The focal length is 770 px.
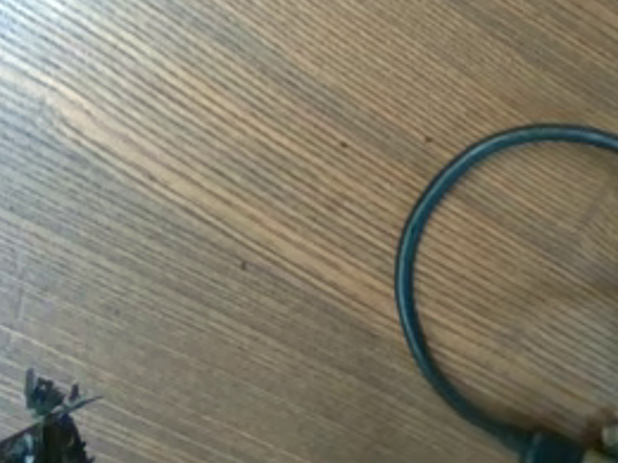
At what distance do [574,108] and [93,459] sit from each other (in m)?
0.190

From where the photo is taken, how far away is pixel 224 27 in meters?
0.242

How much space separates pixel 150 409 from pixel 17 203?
2.93 inches

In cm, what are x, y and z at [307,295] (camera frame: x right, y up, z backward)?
(0.1, -2.0, -25.5)

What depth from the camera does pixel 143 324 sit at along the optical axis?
25.4 centimetres

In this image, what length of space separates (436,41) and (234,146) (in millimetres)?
72

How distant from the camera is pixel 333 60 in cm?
24.4

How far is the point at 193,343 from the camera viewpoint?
10.07 inches

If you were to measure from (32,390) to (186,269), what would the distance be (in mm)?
58

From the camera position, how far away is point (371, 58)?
0.801 ft

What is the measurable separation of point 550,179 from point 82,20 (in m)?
0.153

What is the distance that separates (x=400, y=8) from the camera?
0.242 metres

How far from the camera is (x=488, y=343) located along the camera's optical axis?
259 millimetres

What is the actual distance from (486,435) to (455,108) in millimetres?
113

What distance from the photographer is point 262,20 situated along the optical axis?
0.794 feet

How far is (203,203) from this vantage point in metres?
0.249

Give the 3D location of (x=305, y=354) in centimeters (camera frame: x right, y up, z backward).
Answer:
(0.0, -4.0, -25.7)

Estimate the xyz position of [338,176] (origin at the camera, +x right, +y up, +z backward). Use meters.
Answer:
(0.010, 0.018, -0.249)
